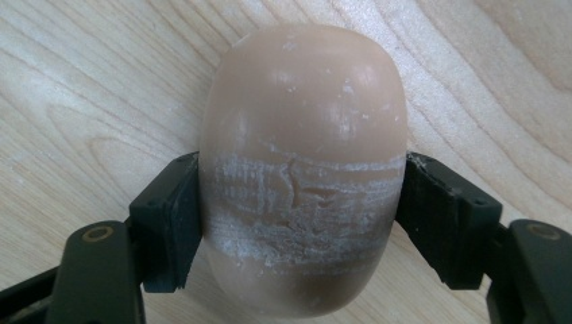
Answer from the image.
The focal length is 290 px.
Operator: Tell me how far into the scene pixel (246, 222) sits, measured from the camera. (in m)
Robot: The camera is 0.072 metres from pixel (246, 222).
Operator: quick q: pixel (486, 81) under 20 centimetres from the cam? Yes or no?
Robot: yes
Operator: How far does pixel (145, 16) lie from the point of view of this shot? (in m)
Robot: Pixel (145, 16) sits about 0.087 metres away.
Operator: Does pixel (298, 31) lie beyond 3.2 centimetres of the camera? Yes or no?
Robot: yes
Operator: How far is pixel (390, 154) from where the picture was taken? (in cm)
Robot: Roughly 7.1 centimetres.
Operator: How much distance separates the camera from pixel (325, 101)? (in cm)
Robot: 6.3 centimetres, roughly.
